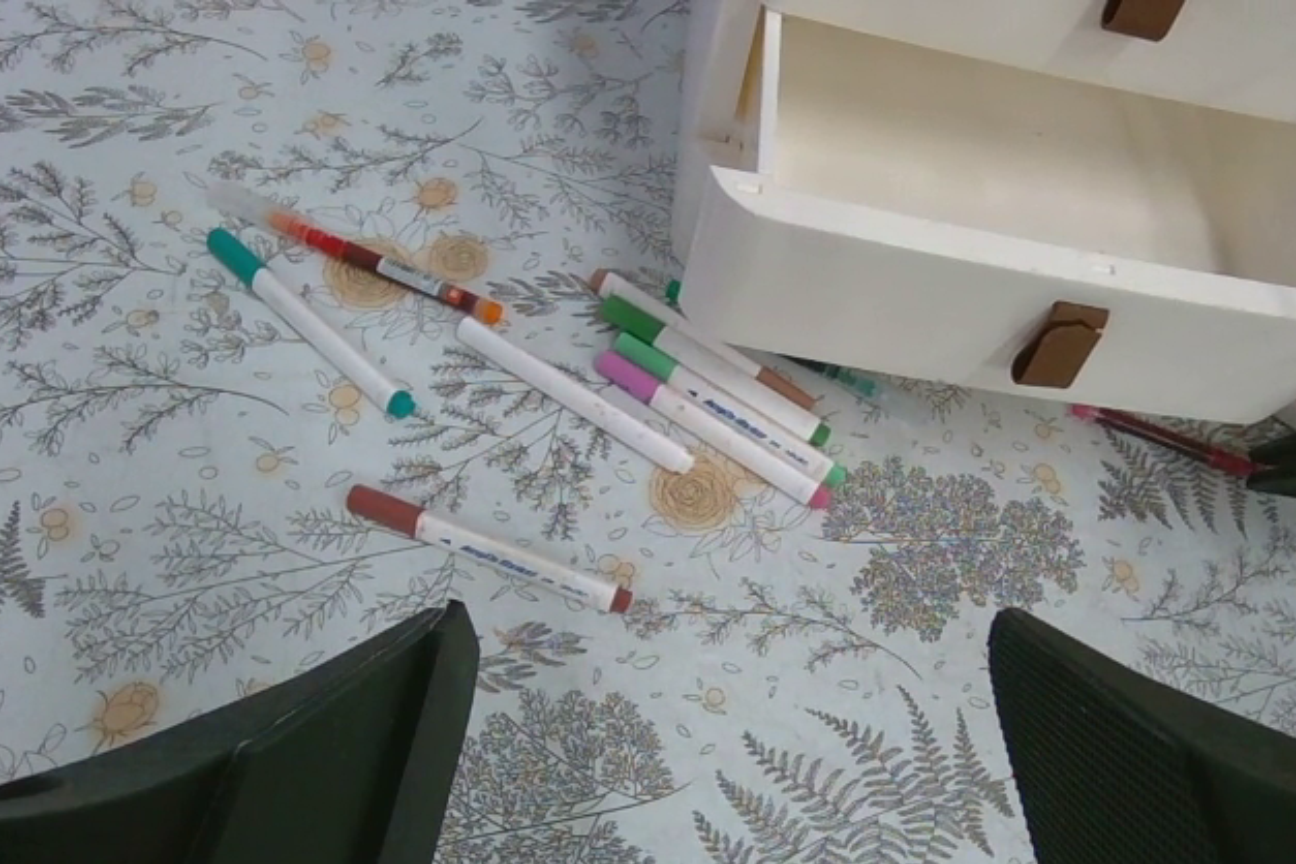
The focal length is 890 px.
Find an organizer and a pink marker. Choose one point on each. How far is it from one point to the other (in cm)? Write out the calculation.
Organizer: pixel (970, 164), depth ≈ 39.0 cm
Pink marker: pixel (635, 381), depth ≈ 40.9 cm
Gap in the image plane ≈ 17.6 cm
Depth gap = 40.9 − 39.0 = 1.9 cm
Distance = √(gap in the image plane² + depth gap²) = √(17.6² + 1.9²) = 17.7 cm
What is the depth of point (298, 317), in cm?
38.8
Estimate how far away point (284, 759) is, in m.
0.09
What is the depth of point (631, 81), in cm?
48.8
